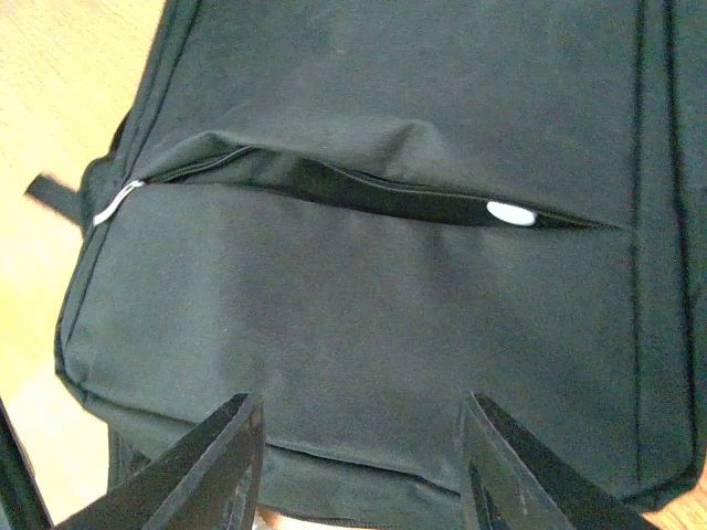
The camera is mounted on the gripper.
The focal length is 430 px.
Range to point (12, 261)? A rough figure will do. Say it as you would aloud.
Three hundred eighty-one millimetres.

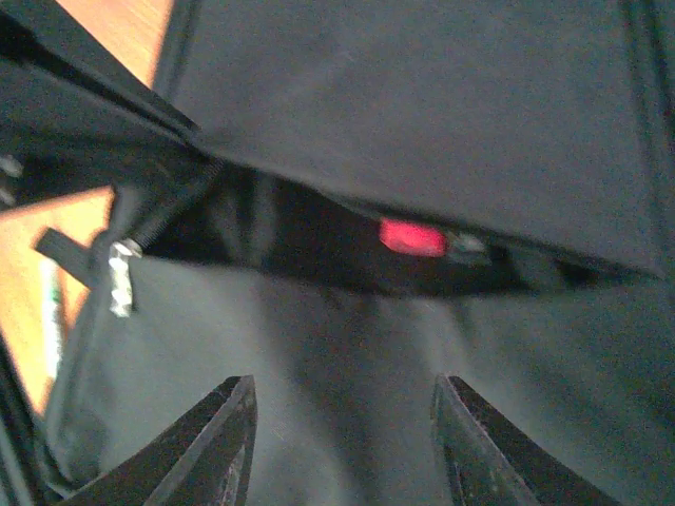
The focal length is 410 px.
Range to point (97, 166)? A rough figure will do. Say it as you would aloud.
One hundred forty-six millimetres.

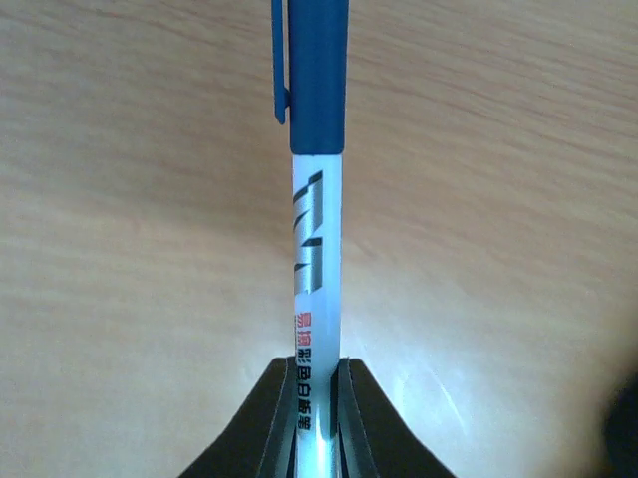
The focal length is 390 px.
Range to point (293, 318)? A rough figure will do. Say it as you would aloud.
One hundred thirty-four millimetres.

